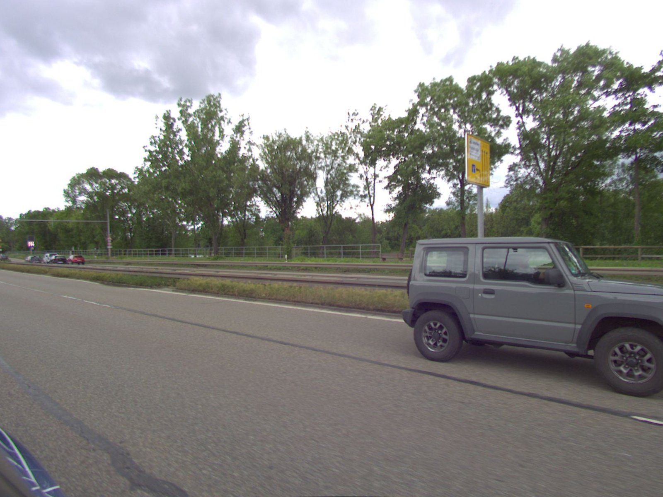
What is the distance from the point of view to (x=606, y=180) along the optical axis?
30404 mm

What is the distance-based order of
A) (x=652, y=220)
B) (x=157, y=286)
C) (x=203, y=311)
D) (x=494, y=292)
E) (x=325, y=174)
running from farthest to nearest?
(x=325, y=174)
(x=652, y=220)
(x=157, y=286)
(x=203, y=311)
(x=494, y=292)

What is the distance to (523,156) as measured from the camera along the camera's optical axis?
105 feet

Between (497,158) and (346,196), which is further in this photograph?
(346,196)

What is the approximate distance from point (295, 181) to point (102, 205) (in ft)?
153

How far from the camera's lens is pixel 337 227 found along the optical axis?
4651 cm

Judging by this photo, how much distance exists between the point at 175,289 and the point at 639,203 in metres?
30.7

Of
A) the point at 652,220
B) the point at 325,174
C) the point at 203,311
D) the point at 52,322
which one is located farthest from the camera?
the point at 325,174

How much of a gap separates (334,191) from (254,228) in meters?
12.3

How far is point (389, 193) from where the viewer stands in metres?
36.6

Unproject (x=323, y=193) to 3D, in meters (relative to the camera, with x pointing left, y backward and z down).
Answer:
(0.79, -42.65, -5.56)

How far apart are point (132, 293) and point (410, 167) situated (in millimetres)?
19480

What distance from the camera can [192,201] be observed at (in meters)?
40.0

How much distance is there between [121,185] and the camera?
68.1m

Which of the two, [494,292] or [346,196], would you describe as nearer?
[494,292]

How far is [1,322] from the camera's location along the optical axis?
9.84 meters

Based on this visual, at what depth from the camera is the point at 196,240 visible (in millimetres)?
63200

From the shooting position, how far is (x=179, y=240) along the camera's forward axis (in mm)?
80446

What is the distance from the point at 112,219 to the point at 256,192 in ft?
144

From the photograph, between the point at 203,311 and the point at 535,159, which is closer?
the point at 203,311

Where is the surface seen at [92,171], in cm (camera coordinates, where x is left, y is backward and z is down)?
(3769, -6649, -1178)

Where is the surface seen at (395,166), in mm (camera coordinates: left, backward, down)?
(-5461, -34869, -6759)

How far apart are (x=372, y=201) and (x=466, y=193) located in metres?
8.84
